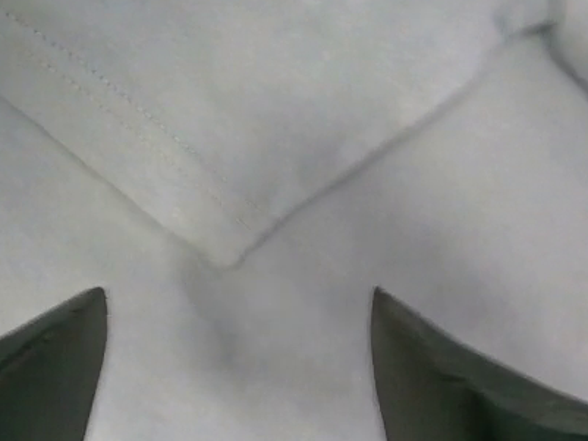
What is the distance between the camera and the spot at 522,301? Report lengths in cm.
19 centimeters

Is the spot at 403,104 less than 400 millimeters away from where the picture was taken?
yes

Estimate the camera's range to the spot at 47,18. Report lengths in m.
0.16 meters

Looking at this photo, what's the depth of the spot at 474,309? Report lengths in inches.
8 inches

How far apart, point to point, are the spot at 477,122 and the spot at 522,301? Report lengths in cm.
6 centimeters

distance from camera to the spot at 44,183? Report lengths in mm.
176 millimeters

